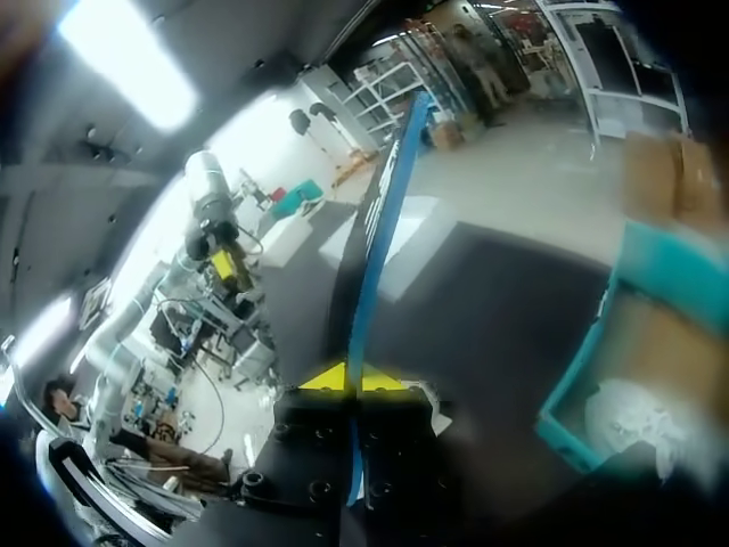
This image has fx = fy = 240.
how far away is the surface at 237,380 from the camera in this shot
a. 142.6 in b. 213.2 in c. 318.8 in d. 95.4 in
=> d
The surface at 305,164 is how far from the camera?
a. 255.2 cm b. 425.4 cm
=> b
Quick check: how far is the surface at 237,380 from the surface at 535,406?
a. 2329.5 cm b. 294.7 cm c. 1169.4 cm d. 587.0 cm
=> b
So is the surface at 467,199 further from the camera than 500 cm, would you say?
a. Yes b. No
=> b
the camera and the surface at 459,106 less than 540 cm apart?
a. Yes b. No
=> a
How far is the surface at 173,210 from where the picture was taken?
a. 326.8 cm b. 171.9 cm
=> a
